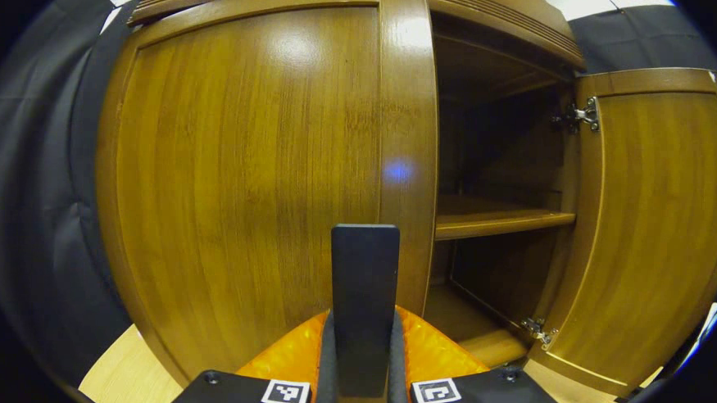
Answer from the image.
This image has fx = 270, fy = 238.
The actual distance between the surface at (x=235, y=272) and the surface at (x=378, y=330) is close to 0.118 metres.
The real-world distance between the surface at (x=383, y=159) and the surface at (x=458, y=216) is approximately 0.177 metres.
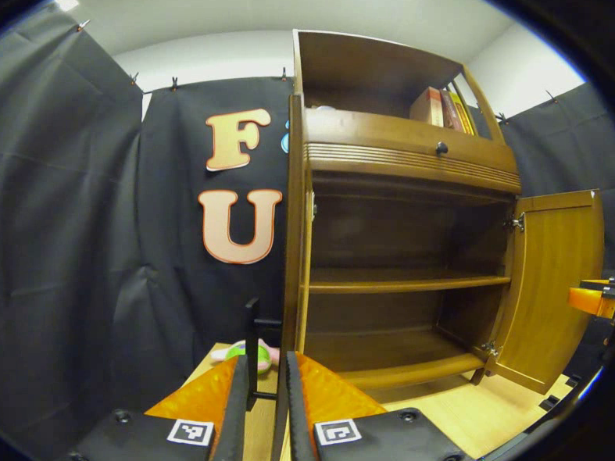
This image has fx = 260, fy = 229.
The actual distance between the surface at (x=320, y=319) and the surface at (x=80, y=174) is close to 0.948 metres.
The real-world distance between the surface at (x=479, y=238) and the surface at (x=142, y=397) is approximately 1.348 metres.
